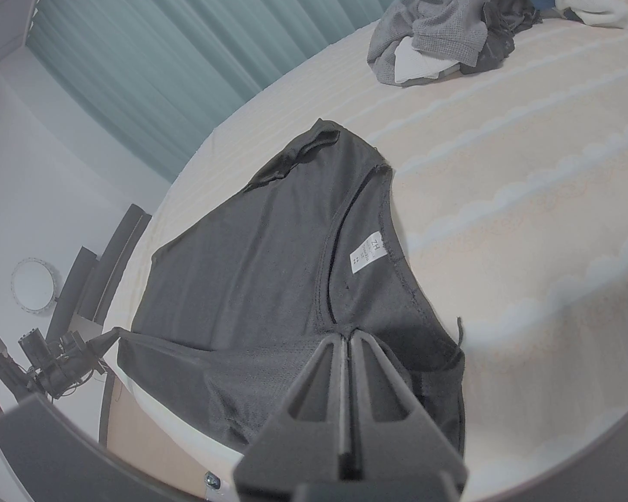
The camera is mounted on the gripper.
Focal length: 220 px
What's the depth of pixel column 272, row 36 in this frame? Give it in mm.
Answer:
~1007 millimeters
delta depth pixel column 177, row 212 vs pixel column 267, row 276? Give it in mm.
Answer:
~427 millimeters
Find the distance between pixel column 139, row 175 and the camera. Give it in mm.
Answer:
~2013 millimeters
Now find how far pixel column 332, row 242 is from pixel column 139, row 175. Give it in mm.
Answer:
~2753 millimeters
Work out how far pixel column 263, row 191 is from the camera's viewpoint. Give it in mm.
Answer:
~343 millimeters
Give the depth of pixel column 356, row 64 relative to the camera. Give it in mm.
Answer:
~432 millimeters
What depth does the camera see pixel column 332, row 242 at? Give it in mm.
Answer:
~197 millimeters
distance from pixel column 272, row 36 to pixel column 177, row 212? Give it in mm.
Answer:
~1251 millimeters
